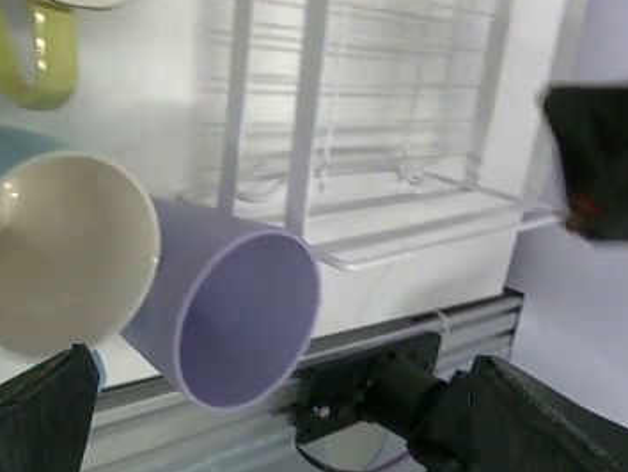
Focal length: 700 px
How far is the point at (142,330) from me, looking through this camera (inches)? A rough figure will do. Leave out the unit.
12
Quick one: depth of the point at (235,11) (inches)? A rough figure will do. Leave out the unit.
16
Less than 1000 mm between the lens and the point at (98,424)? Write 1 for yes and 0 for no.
1
